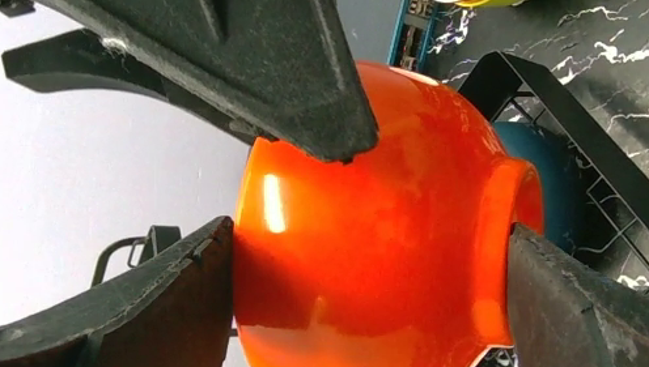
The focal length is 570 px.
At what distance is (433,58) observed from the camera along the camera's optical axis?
1.768 ft

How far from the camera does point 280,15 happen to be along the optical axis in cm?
11.0

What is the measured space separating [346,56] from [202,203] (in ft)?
2.30

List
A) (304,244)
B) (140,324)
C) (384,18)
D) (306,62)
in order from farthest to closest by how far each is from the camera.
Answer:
1. (384,18)
2. (304,244)
3. (306,62)
4. (140,324)

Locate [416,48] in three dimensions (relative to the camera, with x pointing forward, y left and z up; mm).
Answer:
(543, -91, 132)

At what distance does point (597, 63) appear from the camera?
0.38 metres

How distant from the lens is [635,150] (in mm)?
349

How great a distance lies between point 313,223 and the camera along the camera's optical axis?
130mm

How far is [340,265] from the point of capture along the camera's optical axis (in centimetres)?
12.8

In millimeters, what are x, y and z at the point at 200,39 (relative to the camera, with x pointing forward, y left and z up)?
(111, 23, 28)

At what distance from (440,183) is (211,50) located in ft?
0.20

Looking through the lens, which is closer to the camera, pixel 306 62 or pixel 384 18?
pixel 306 62

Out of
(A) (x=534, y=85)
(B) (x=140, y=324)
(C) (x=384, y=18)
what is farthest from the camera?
(C) (x=384, y=18)

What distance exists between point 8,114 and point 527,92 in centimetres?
59.6

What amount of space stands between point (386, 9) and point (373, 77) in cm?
41.7

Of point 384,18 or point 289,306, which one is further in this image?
point 384,18

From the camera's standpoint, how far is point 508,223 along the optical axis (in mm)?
131

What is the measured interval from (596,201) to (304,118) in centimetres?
31.3

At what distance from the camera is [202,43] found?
4.35 inches

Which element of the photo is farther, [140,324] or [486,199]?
[486,199]

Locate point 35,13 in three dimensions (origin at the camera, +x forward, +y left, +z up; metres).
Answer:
(0.740, 0.362, 0.215)

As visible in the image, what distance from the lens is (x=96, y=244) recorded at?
70.8cm

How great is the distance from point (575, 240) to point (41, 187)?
60.2 cm
